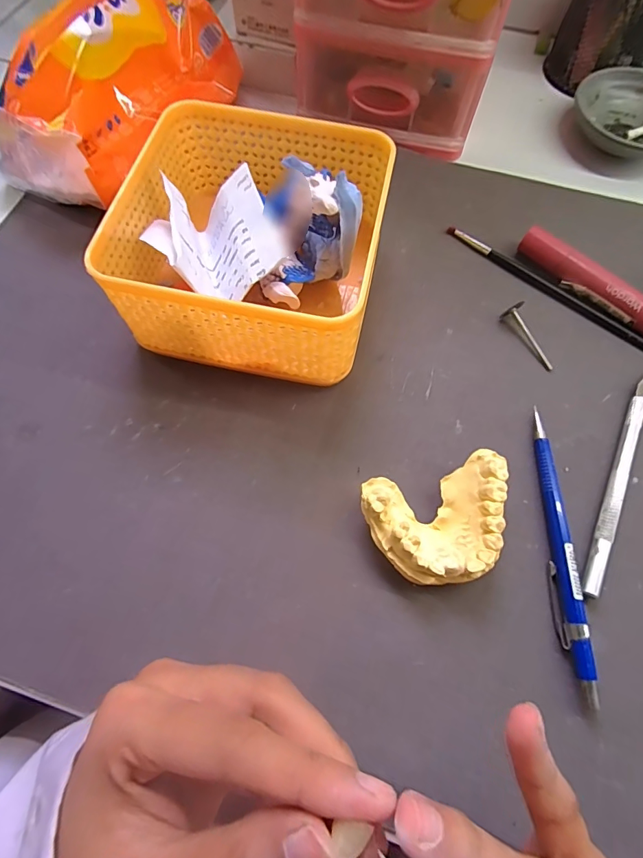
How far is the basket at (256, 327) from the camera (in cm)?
23.1
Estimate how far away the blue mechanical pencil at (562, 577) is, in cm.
20.2
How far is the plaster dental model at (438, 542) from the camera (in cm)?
19.7
